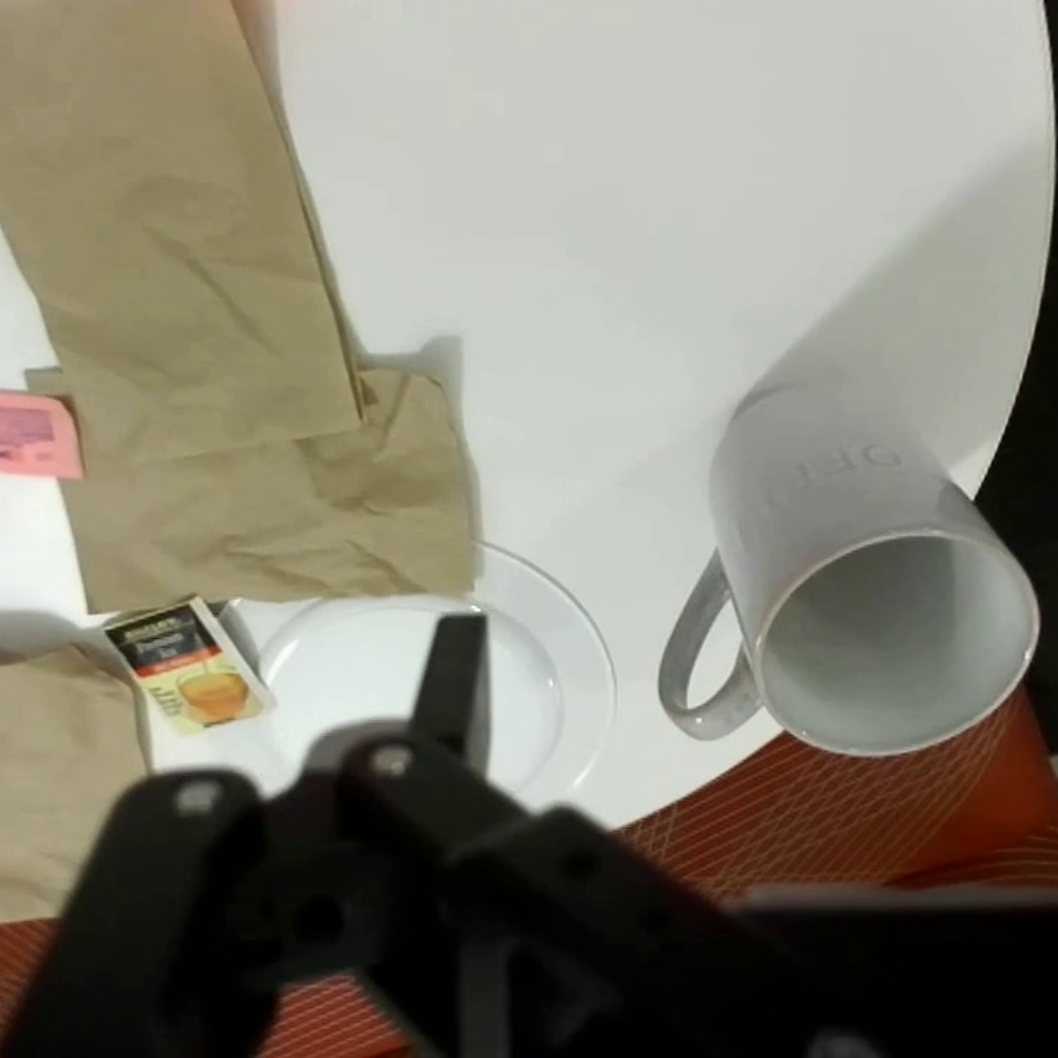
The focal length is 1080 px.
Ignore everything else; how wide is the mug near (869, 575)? roughly 4.2 inches
